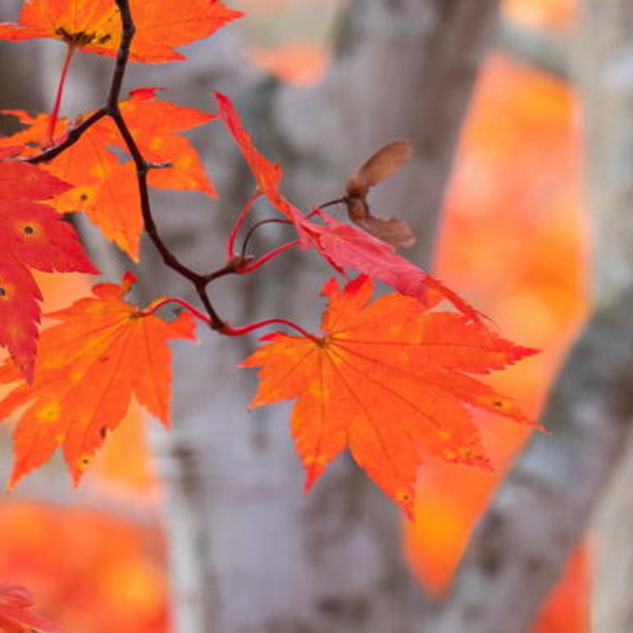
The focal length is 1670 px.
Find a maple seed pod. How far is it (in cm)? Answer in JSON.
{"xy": [371, 180], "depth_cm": 36.1}
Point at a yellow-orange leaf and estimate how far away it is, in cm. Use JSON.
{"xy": [384, 385], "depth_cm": 38.5}
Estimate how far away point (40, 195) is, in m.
0.338
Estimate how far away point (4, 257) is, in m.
0.338
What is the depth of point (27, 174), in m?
0.338
